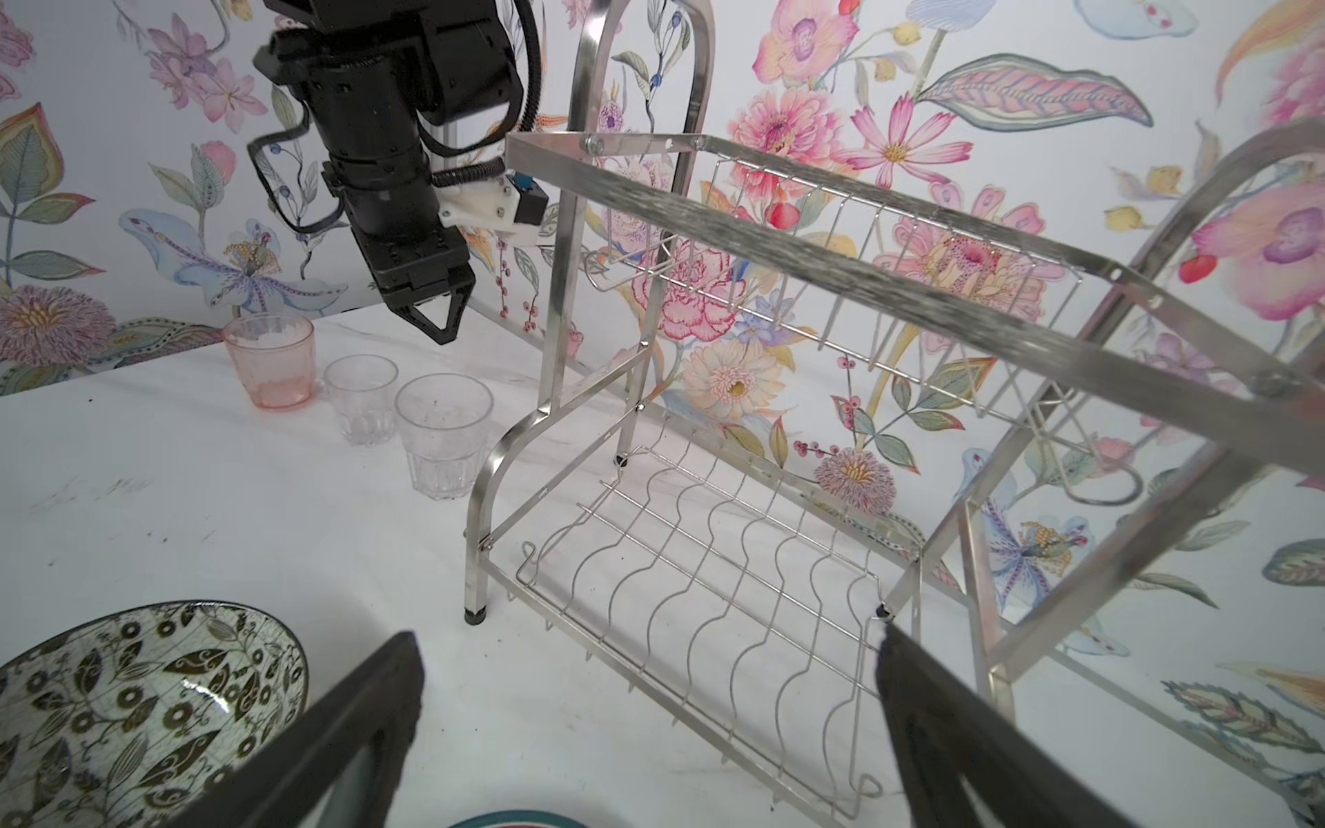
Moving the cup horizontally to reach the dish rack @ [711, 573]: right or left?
Right

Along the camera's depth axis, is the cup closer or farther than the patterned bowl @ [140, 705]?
Farther

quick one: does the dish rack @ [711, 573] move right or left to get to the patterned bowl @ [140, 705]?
Left

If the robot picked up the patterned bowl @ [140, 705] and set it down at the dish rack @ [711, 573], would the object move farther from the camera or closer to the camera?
Farther

